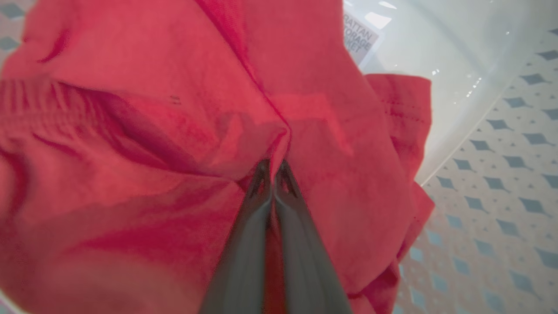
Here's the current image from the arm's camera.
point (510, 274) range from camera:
0.165 m
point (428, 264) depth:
0.187 m
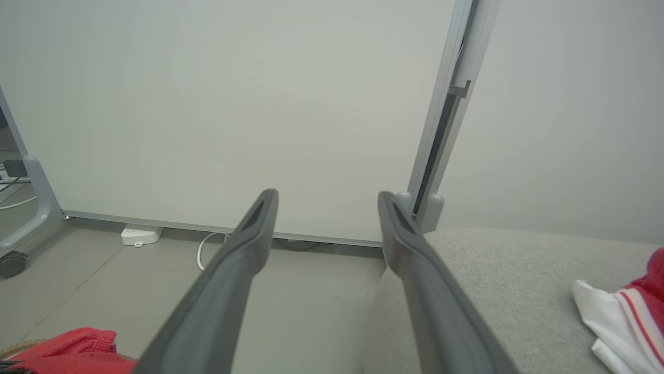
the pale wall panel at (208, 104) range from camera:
0.533 m
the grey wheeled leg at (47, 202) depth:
0.660 m
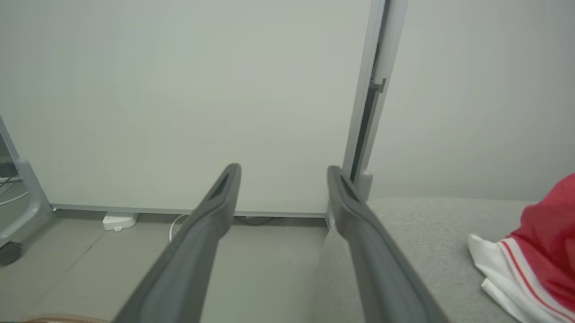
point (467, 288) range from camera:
0.204 m
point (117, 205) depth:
0.697 m
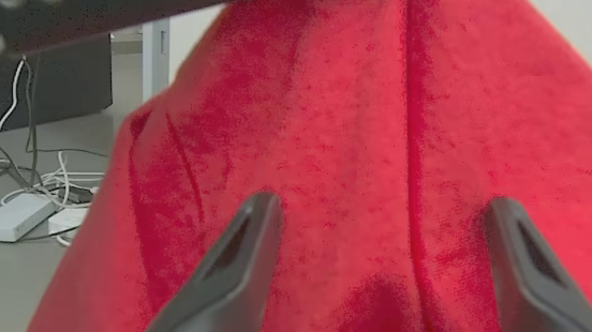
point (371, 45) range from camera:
0.105 m
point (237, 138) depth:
0.115 m
